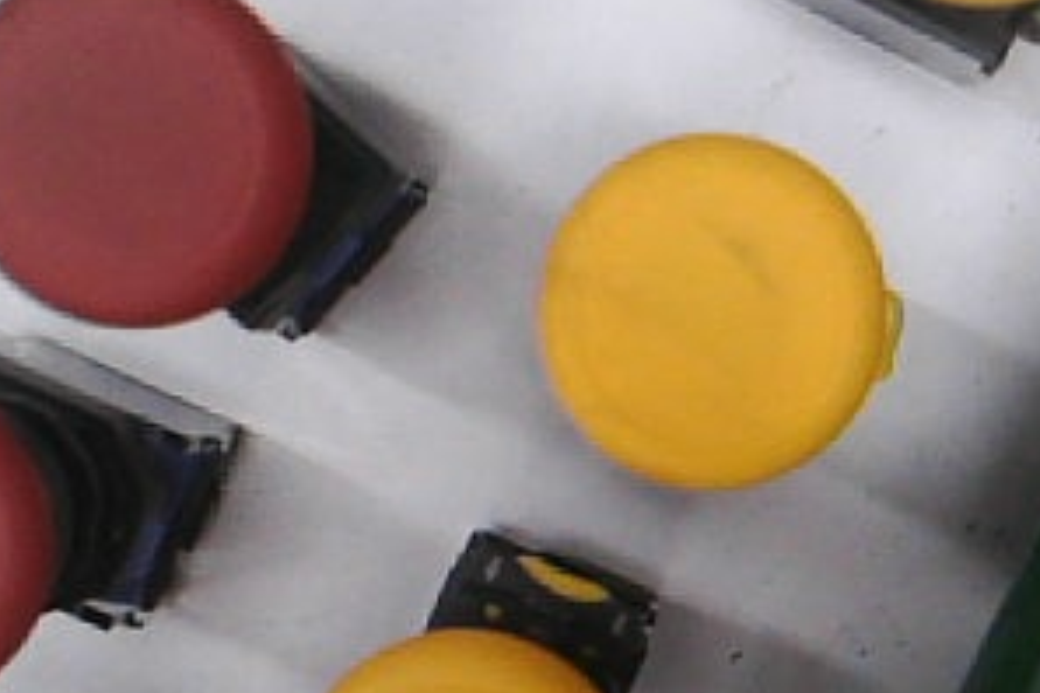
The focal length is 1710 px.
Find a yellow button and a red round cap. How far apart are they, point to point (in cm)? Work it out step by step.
Yellow button: pixel (716, 302), depth ≈ 18.6 cm
Red round cap: pixel (124, 124), depth ≈ 18.2 cm
Offset across the image ≈ 6.5 cm
Depth offset = 18.6 - 18.2 = 0.4 cm
Distance = √(offset across the image² + depth offset²) = √(6.5² + 0.4²) = 6.5 cm
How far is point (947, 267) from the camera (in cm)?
25.7
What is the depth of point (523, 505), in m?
0.26
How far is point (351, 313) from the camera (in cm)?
25.8
